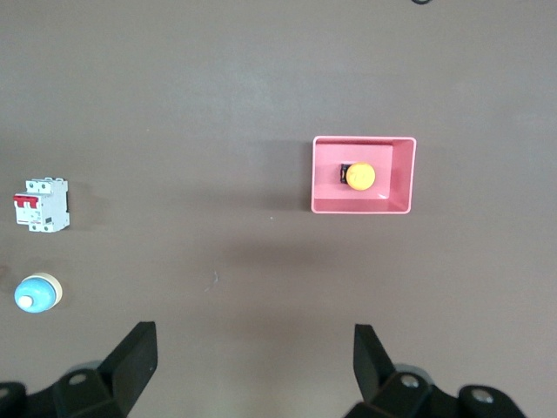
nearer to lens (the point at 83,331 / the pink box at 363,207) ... The pink box at 363,207.
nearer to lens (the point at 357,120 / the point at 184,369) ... The point at 357,120.
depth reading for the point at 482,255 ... 579 millimetres.
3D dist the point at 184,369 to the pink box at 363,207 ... 432 millimetres.
